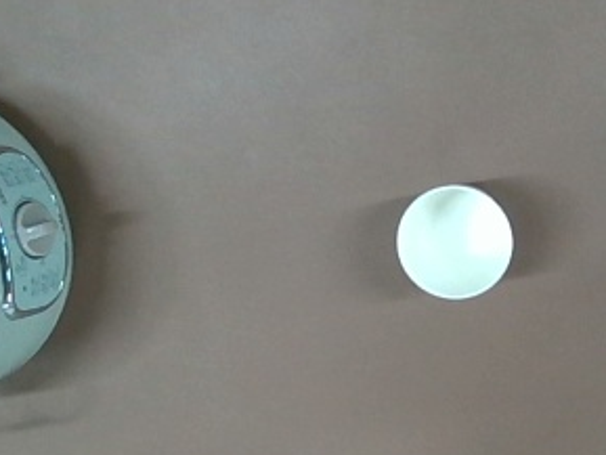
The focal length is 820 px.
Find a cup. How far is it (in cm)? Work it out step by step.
Pixel: (456, 235)
Endpoints: (397, 242), (512, 242)
Span in the image = 512 - 397 = 115 px
Physical span ~ 7.9 cm
Depth = focal length * physical span / span in the image = 820 * 7.9 / 115 = 56.3 cm
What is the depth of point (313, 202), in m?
0.63
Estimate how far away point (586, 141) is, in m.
0.60
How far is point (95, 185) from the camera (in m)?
0.65
